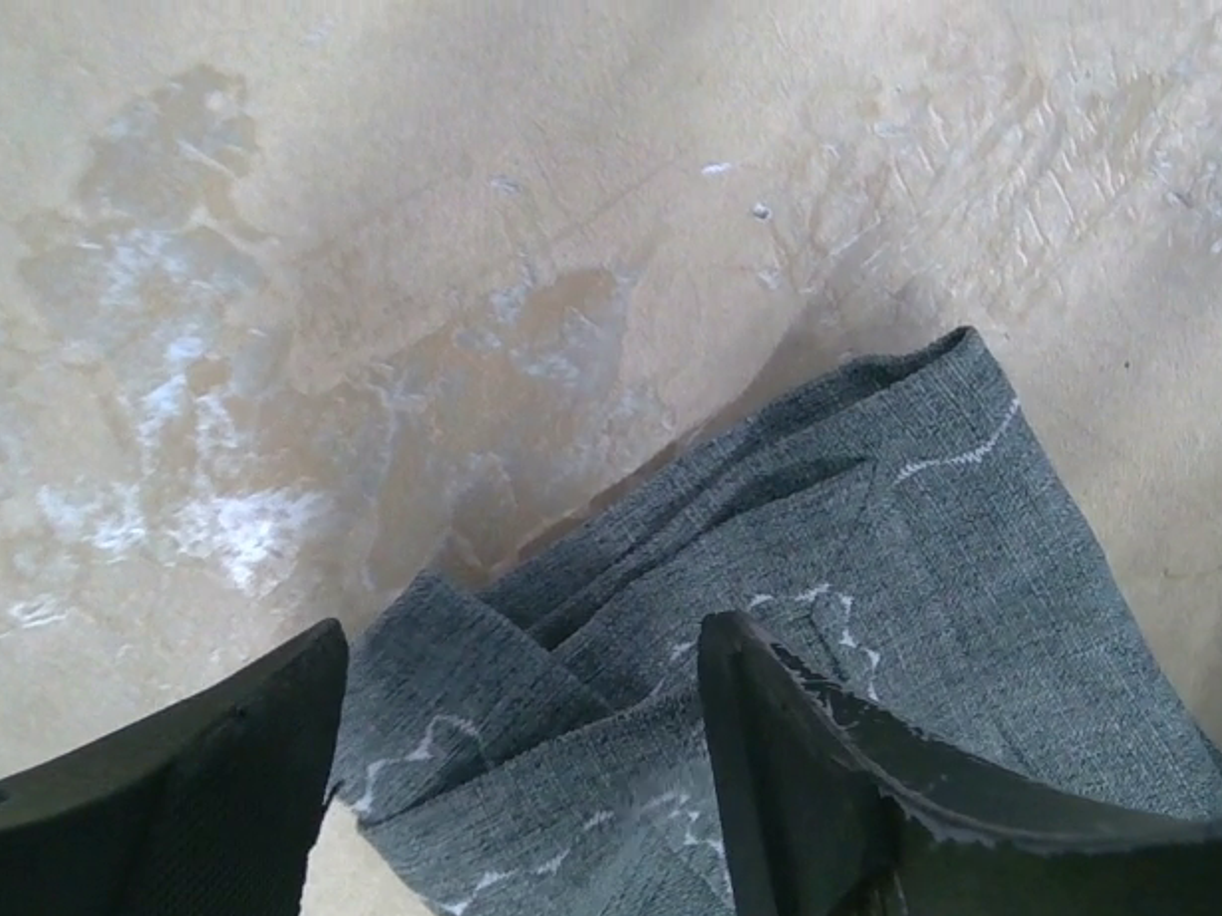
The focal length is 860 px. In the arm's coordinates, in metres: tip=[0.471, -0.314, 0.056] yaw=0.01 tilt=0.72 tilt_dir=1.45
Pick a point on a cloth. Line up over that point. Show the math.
Cloth: at (869, 517)
Going straight down, the gripper lands at: (526, 584)
Error right in the image: about 0.070 m
Error up in the image: about 0.015 m
Image right, in the arm's axes = (cos(yaw), sin(yaw)) = (cos(0.01), sin(0.01)) = (1.000, 0.010)
Image up, in the arm's axes = (-sin(yaw), cos(yaw)) = (-0.010, 1.000)
Move = error right * image right + error up * image up = 0.070 * (1.000, 0.010) + 0.015 * (-0.010, 1.000) = (0.070, 0.016) m
New position = tip + move = (0.471, -0.314) + (0.070, 0.016) = (0.541, -0.298) m
Length of the move = sqrt(0.070^2 + 0.016^2) = 0.072 m
Already lined up (within 0.02 m)? 0.072 >= 0.02, so no
